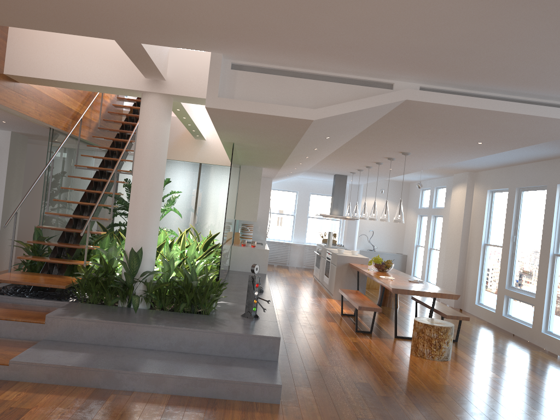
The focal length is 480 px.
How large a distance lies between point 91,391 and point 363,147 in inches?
181

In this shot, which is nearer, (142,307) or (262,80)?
(262,80)

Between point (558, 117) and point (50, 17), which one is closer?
point (50, 17)

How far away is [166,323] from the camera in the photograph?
4.45 metres

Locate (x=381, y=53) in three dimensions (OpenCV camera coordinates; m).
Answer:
(0.73, -1.12, 3.47)

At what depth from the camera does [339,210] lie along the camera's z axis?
1126 cm

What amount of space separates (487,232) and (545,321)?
7.78 feet

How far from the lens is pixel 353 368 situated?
4.94 meters

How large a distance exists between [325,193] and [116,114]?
7.18 metres

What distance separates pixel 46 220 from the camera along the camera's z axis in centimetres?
653

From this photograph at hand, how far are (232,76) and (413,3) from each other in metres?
1.77

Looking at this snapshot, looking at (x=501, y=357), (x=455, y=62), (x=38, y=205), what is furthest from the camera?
(x=38, y=205)

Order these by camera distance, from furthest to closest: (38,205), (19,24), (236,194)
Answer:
(38,205), (236,194), (19,24)

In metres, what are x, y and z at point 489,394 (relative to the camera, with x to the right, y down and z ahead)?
(1.99, 1.75, 4.61)

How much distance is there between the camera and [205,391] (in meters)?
3.77

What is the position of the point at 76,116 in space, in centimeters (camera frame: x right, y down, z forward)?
(-289, -132, 688)

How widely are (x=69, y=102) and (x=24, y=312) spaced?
10.5 ft

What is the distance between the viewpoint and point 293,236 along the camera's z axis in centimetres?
1389

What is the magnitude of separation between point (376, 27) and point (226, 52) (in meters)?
1.32

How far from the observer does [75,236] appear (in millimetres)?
5911

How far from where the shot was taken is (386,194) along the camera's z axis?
1347cm

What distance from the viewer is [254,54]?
3.81 meters
